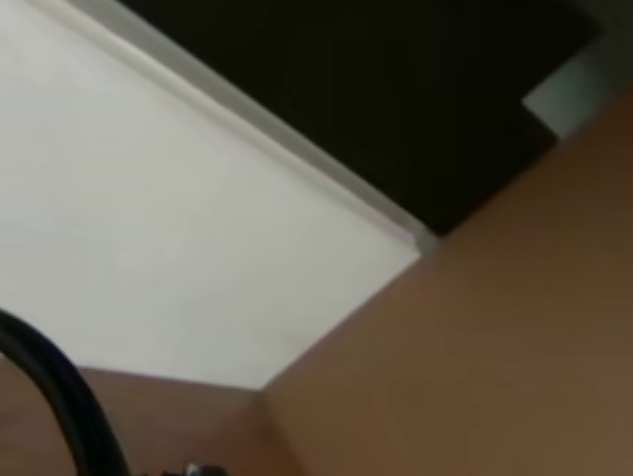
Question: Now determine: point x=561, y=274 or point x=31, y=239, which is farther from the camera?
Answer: Point x=561, y=274

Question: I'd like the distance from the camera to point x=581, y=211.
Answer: 1.22 m

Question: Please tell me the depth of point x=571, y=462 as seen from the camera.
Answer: 1.16 m

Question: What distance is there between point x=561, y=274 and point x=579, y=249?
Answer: 0.04 m

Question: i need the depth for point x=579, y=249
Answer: 1.21 m

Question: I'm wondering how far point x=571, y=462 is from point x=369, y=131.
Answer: 0.51 m

